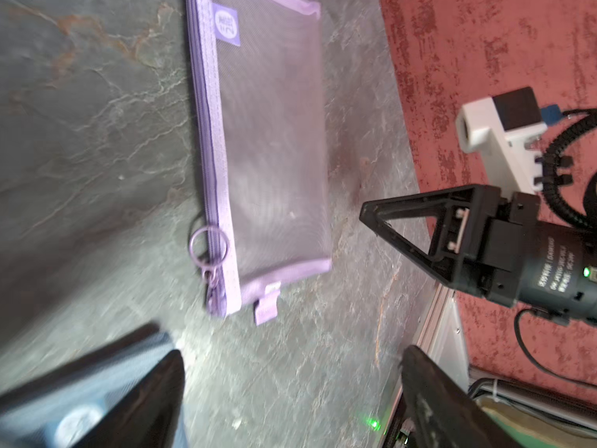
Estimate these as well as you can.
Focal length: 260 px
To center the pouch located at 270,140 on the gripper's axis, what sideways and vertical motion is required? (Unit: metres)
It's 0.018 m left and 0.042 m up in the gripper's frame.
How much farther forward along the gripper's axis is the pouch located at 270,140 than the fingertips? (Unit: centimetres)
Still 14.1 cm.
